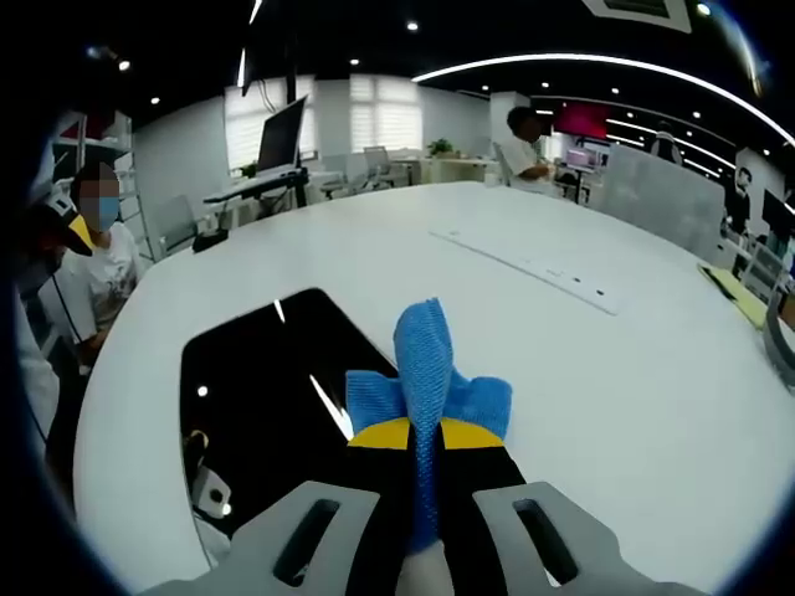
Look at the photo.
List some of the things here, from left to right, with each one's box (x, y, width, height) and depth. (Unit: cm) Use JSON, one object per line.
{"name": "black glossy panel", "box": [180, 289, 216, 242], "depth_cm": 14.8}
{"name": "black computer monitor", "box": [257, 97, 49, 76], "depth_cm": 63.6}
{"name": "office chair", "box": [364, 145, 42, 45], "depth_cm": 369.7}
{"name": "green potted plant", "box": [427, 138, 28, 20], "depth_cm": 364.8}
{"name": "white power strip", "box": [429, 232, 191, 83], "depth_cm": 24.2}
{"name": "red display screen", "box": [554, 103, 55, 36], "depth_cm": 175.3}
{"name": "office chair", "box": [554, 171, 25, 31], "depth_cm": 364.9}

